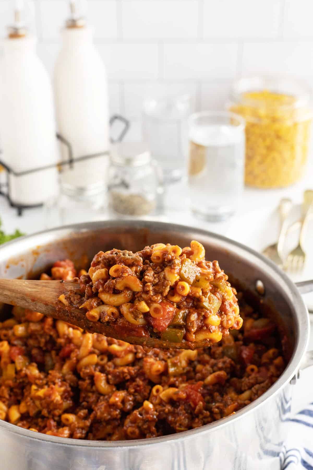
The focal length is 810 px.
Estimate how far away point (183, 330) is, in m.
0.62
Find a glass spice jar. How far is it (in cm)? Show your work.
Location: (132, 180)
Opposite edges: (129, 142), (135, 216)
Apparent size = √((135 - 129)² + (216 - 142)²) = 74 px
Real size ≈ 8.7 cm
Distance from the camera = focal length × real size / apparent size = 810 × 8.7 / 74 = 95.2 cm
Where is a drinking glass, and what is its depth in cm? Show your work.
Location: (215, 164)
Opposite edges: (214, 220), (217, 111)
Apparent size = √((217 - 214)² + (220 - 111)²) = 109 px
Real size ≈ 12.6 cm
Distance from the camera = focal length × real size / apparent size = 810 × 12.6 / 109 = 93.6 cm
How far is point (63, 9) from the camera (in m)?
1.05
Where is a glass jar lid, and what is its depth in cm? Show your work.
Location: (130, 154)
Opposite edges: (110, 154), (150, 155)
Apparent size = √((150 - 110)² + (155 - 154)²) = 40 px
Real size ≈ 4.6 cm
Distance from the camera = focal length × real size / apparent size = 810 × 4.6 / 40 = 93.1 cm
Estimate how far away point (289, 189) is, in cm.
101.7
